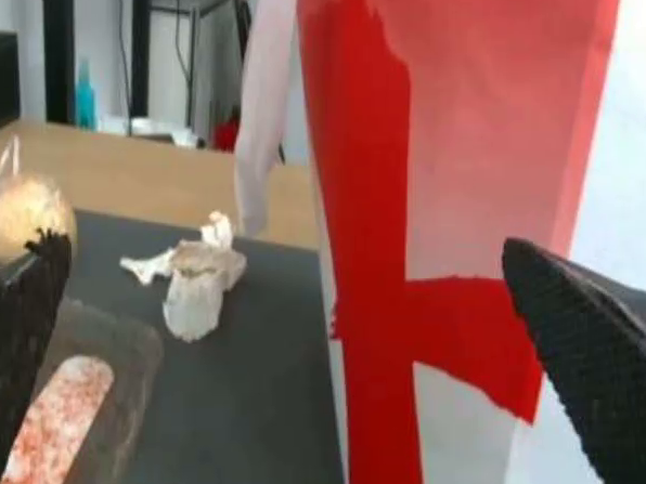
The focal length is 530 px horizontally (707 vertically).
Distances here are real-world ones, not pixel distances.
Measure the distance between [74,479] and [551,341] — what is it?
26.2 cm

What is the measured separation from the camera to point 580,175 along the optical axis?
14.9cm

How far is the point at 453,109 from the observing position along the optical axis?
16.8 centimetres

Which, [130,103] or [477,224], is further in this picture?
[130,103]

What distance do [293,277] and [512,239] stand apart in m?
0.38

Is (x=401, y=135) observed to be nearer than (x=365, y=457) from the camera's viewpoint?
Yes

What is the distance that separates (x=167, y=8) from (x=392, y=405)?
174.9 centimetres

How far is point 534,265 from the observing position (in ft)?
0.40

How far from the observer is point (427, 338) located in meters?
0.18

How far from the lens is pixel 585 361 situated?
0.347 feet

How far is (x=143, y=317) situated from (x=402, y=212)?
288 mm

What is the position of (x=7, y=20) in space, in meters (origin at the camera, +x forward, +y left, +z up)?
(0.836, 0.537, 0.285)

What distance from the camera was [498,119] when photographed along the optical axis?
0.16m

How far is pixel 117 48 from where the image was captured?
1431mm

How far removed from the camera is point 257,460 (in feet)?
1.07

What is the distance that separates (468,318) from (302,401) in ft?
0.73

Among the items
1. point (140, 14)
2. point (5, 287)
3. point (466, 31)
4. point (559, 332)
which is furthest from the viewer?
point (140, 14)

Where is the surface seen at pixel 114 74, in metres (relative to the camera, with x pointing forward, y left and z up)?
(1.428, 0.588, 0.357)

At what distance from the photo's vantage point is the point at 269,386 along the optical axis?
1.247 feet

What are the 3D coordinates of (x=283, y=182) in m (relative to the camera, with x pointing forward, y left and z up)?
(0.716, 0.055, 0.061)

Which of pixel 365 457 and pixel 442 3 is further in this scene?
pixel 365 457

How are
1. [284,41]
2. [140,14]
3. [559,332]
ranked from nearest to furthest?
[559,332] < [284,41] < [140,14]

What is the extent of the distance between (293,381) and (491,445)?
0.23m
